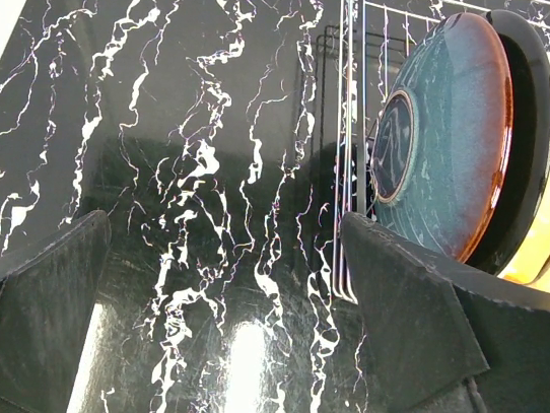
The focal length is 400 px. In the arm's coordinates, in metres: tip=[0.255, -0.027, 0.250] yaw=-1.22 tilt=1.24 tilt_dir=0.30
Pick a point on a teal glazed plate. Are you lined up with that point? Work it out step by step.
Teal glazed plate: pixel (440, 153)
Spot straight below the gripper: (188, 284)
Gap right in the image ≈ 0.148 m
Gap up in the image ≈ 0.068 m
Image right, in the arm's axes = (cos(yaw), sin(yaw)) = (cos(-1.22), sin(-1.22)) = (0.344, -0.939)
Image up, in the arm's axes = (-sin(yaw), cos(yaw)) = (0.939, 0.344)
Move = gap right × image right + gap up × image up = 0.148 × (0.344, -0.939) + 0.068 × (0.939, 0.344) = (0.115, -0.116) m
Goal = tip + move = (0.255, -0.027) + (0.115, -0.116) = (0.370, -0.143) m
Length of the move = √(0.115² + (-0.116)²) = 0.163 m
Lined up (within 0.02 m)? 0.163 ≥ 0.02, so no
